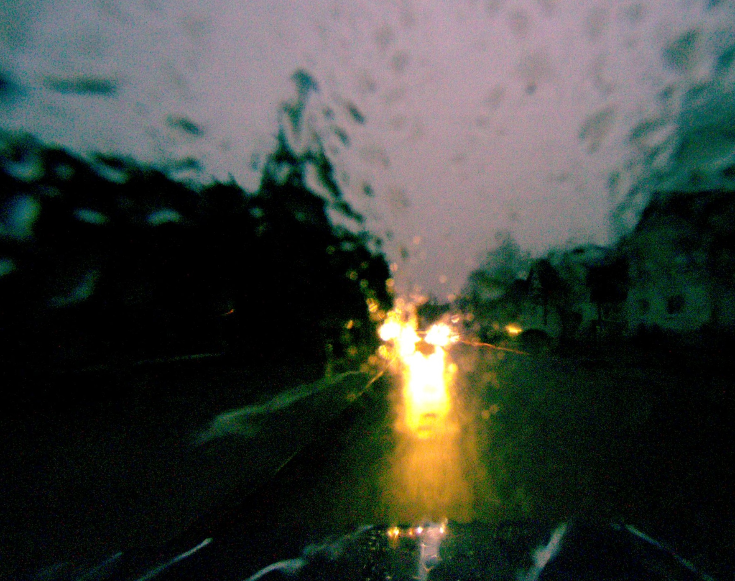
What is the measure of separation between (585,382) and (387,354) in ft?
39.5

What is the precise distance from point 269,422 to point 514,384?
7133 mm

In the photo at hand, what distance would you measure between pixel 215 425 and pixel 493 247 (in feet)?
127

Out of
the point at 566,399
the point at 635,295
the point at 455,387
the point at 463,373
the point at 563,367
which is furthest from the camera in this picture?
the point at 635,295

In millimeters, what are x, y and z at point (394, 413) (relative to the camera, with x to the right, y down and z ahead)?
(537, 2418, 7374)

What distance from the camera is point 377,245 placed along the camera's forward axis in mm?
22597

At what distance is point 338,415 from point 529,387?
577 centimetres

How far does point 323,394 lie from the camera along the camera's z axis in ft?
30.9

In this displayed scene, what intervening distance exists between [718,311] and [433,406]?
63.5 ft

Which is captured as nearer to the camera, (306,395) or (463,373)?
(306,395)

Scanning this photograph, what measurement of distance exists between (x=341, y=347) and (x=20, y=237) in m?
11.3

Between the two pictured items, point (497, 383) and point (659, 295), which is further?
point (659, 295)

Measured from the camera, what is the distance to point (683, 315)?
63.6ft

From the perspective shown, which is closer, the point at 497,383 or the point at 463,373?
the point at 497,383

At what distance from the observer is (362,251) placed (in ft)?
74.2

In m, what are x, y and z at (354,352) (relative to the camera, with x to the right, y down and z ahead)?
(-0.65, 3.31, 20.64)

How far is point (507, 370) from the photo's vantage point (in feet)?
46.3

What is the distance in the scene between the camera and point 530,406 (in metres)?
7.50

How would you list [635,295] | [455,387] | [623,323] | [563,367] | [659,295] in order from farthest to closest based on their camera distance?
[623,323]
[635,295]
[659,295]
[563,367]
[455,387]

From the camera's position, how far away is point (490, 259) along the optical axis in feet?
140

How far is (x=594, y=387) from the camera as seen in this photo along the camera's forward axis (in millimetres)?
9859

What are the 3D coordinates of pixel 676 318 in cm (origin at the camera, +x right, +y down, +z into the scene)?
(1876, 153, 2029)

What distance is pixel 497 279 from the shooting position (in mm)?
42156
